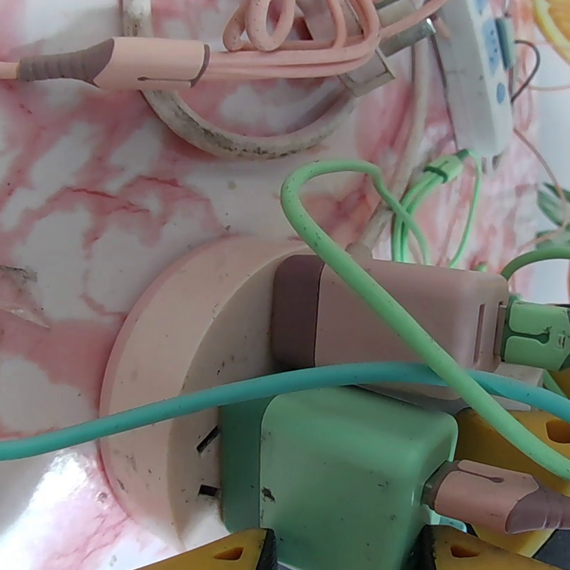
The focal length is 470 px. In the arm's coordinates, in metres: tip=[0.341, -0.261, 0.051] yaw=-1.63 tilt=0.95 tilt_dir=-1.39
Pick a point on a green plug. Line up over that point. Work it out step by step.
Green plug: pixel (340, 473)
Spot straight below the gripper: (257, 502)
Offset right in the picture ≈ -0.002 m
Offset up in the picture ≈ 0.021 m
Picture right, in the arm's axes = (cos(yaw), sin(yaw)) = (cos(-1.63), sin(-1.63)) = (-0.059, -0.998)
Picture up, in the arm's axes = (-sin(yaw), cos(yaw)) = (0.998, -0.059)
Move = offset right × picture right + offset up × picture up = -0.002 × (-0.059, -0.998) + 0.021 × (0.998, -0.059) = (0.021, 0.001) m
New position = tip + move = (0.341, -0.261) + (0.021, 0.001) = (0.362, -0.260) m
Length of the move = √(0.021² + 0.001²) = 0.021 m
Already lined up (within 0.02 m)? 0.021 ≥ 0.02, so no
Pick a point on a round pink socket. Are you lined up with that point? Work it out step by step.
Round pink socket: pixel (189, 321)
Spot straight below the gripper: (257, 502)
Offset right in the picture ≈ -0.001 m
Offset up in the picture ≈ 0.042 m
Picture right, in the arm's axes = (cos(yaw), sin(yaw)) = (cos(-1.63), sin(-1.63)) = (-0.059, -0.998)
Picture up, in the arm's axes = (-sin(yaw), cos(yaw)) = (0.998, -0.059)
Move = offset right × picture right + offset up × picture up = -0.001 × (-0.059, -0.998) + 0.042 × (0.998, -0.059) = (0.042, -0.001) m
New position = tip + move = (0.341, -0.261) + (0.042, -0.001) = (0.383, -0.262) m
Length of the move = √(0.042² + (-0.001)²) = 0.042 m
Lined up (within 0.02 m)? 0.042 ≥ 0.02, so no
